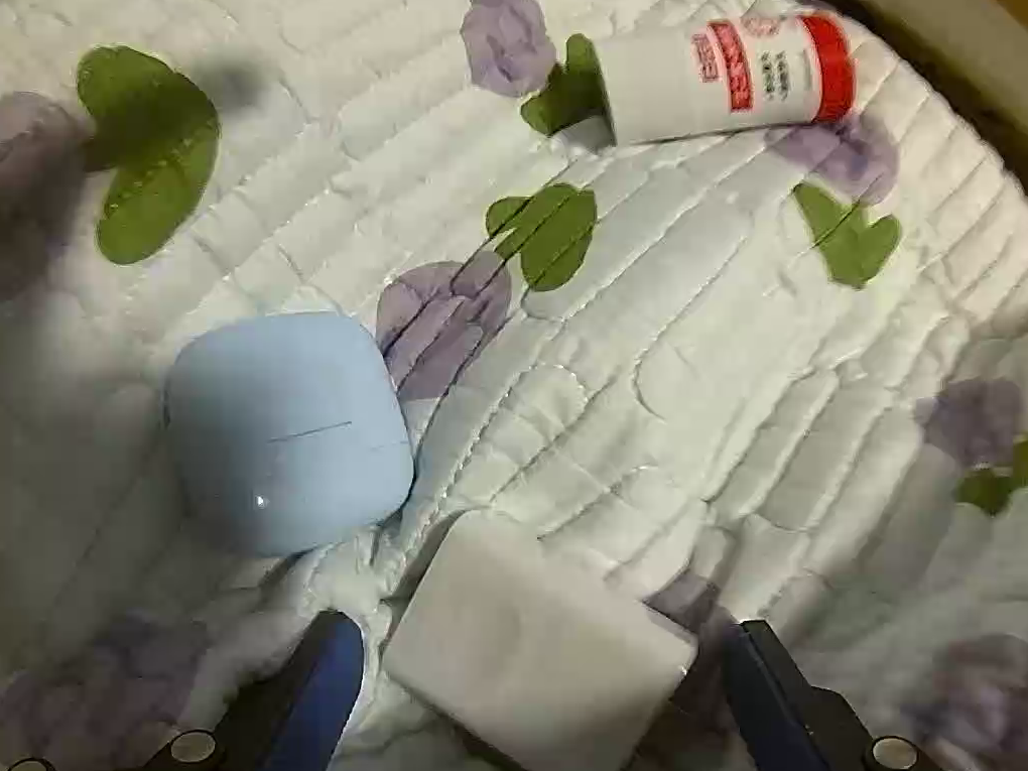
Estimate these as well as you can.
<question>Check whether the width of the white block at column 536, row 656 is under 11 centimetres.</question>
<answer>yes</answer>
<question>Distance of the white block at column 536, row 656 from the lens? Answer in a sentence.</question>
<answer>The white block at column 536, row 656 sits 111 millimetres from the camera.</answer>
